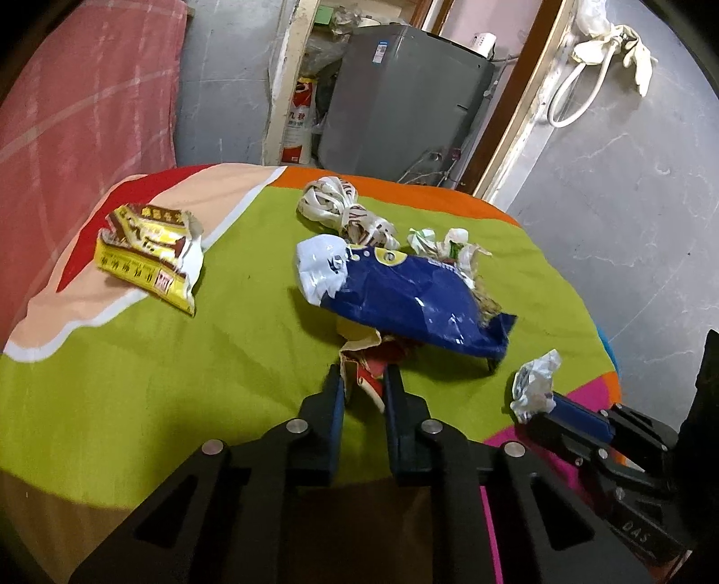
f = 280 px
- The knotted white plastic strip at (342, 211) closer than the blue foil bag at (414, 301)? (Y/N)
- N
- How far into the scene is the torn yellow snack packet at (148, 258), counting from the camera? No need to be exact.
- The torn yellow snack packet at (148, 258) sits about 11 cm away.
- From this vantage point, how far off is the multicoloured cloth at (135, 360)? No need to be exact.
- Somewhere near 9 cm.
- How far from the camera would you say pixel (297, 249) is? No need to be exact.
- I'd say 13 cm.
